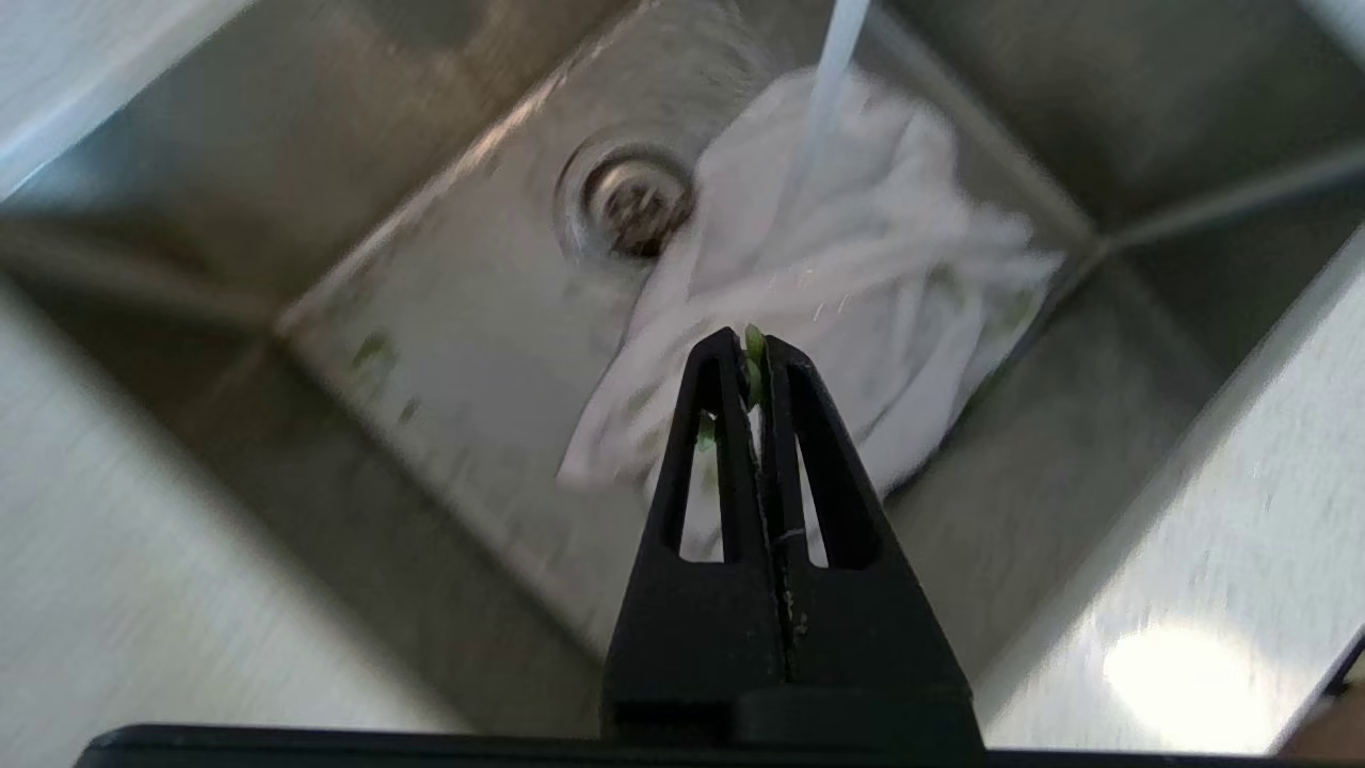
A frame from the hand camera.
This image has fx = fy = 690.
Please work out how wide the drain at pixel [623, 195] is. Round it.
approx. 10 centimeters
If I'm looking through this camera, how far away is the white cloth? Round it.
approx. 51 centimeters
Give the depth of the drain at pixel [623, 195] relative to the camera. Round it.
approx. 52 centimeters
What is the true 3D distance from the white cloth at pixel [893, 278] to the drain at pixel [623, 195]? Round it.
approx. 21 centimeters
